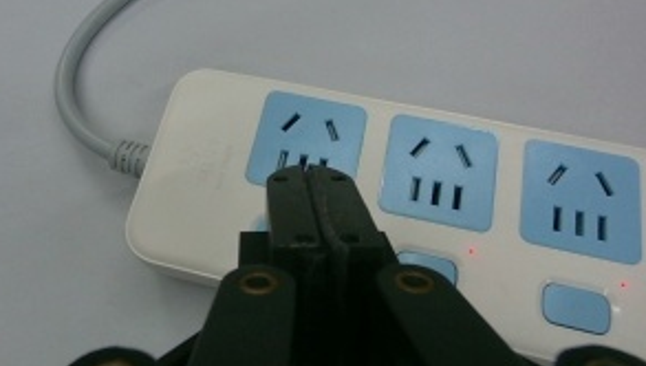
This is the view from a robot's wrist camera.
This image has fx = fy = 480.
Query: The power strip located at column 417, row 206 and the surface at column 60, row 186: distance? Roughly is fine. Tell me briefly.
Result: Straight line: 133 mm.
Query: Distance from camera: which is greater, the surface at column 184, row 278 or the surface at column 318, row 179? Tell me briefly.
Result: The surface at column 184, row 278 is farther.
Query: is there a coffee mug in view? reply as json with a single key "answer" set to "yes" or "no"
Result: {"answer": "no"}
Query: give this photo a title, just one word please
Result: outlets
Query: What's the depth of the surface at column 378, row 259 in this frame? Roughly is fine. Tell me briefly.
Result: I'd estimate 83 mm.
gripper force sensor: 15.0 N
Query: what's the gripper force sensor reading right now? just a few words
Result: it reads 15.0 N
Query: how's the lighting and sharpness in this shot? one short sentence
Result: the lighting is dim and even, and the picture is a bit soft.
